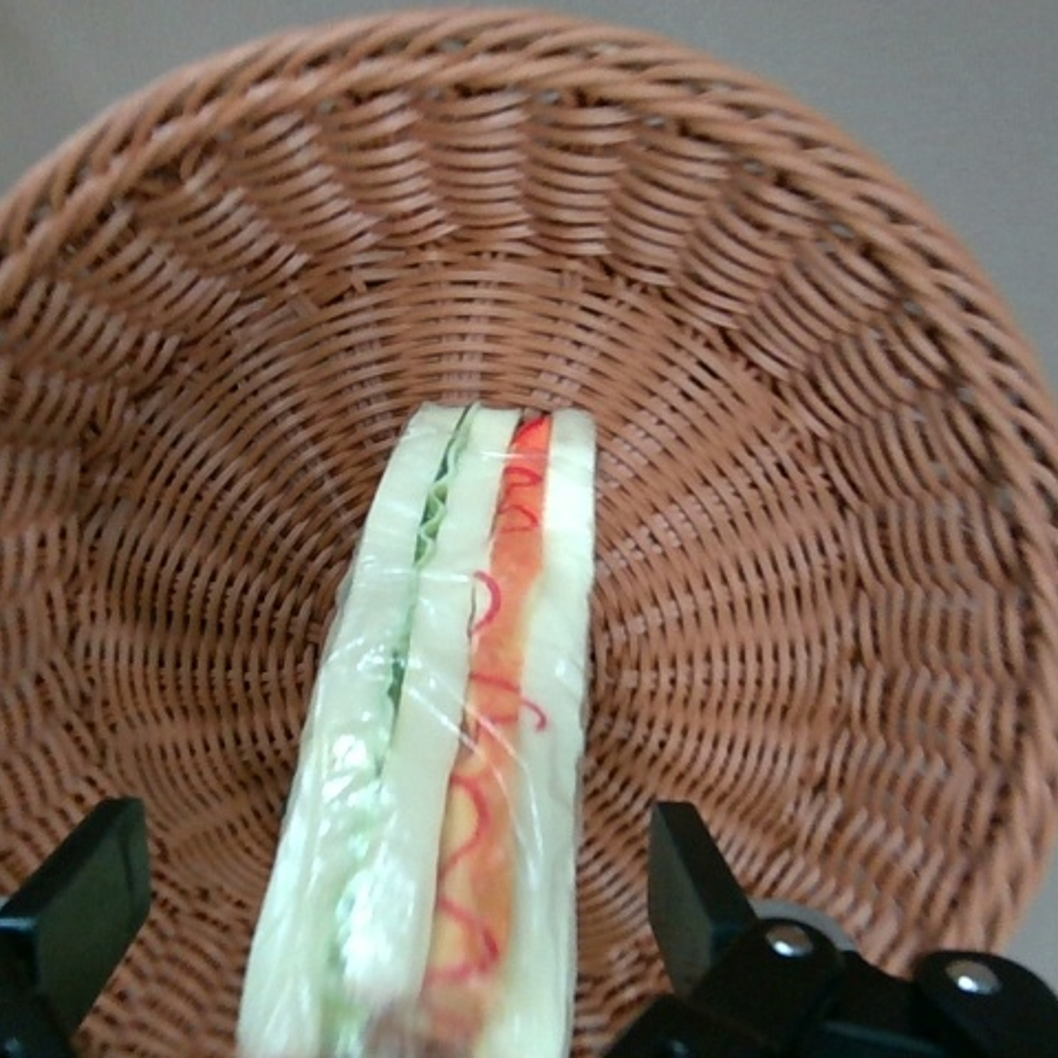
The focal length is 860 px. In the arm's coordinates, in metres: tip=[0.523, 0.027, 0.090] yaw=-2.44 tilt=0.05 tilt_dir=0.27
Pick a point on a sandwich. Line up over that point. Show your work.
Sandwich: at (463, 706)
Spot straight below the gripper: (405, 814)
Offset right in the image ≈ 0.012 m
Offset up in the image ≈ 0.022 m
Image right, in the arm's axes = (cos(yaw), sin(yaw)) = (cos(-2.44), sin(-2.44)) = (-0.764, -0.645)
Image up, in the arm's axes = (-sin(yaw), cos(yaw)) = (0.645, -0.764)
Move = offset right × image right + offset up × image up = 0.012 × (-0.764, -0.645) + 0.022 × (0.645, -0.764) = (0.005, -0.025) m
New position = tip + move = (0.523, 0.027) + (0.005, -0.025) = (0.528, 0.002) m
Distance to move = √(0.005² + (-0.025)²) = 0.025 m
Lined up already (within 0.02 m)? 0.025 ≥ 0.02, so no
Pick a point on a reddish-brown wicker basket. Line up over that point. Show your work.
Reddish-brown wicker basket: at (89, 441)
Spot straight below the gripper: (405, 814)
Offset right in the image ≈ -0.090 m
Offset up in the image ≈ 0.070 m
Image right, in the arm's axes = (cos(yaw), sin(yaw)) = (cos(-2.44), sin(-2.44)) = (-0.764, -0.645)
Image up, in the arm's axes = (-sin(yaw), cos(yaw)) = (0.645, -0.764)
Move = offset right × image right + offset up × image up = -0.090 × (-0.764, -0.645) + 0.070 × (0.645, -0.764) = (0.114, 0.005) m
New position = tip + move = (0.523, 0.027) + (0.114, 0.005) = (0.637, 0.032) m
Distance to move = √(0.114² + 0.005²) = 0.114 m
Lined up already (within 0.02 m)? 0.114 ≥ 0.02, so no
